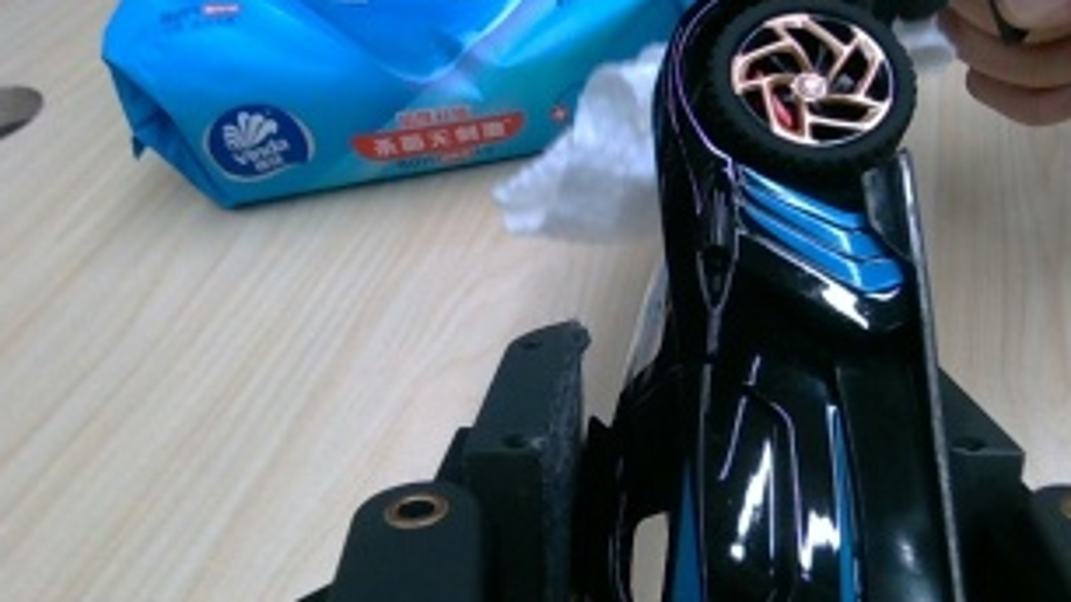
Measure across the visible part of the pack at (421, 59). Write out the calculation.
Real size ~ 16.3 cm
Edge pixels: (106, 59), (603, 59)
Apparent size = 603 - 106 = 497 px
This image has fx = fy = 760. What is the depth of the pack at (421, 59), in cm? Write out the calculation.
Distance from the camera = focal length * real size / apparent size = 760 * 16.3 / 497 = 24.9 cm
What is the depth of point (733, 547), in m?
0.07
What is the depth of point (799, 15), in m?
0.09
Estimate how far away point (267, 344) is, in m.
0.25
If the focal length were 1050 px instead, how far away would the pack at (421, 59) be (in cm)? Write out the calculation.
Distance from the camera = focal length * real size / apparent size = 1050 * 16.3 / 497 = 34.4 cm
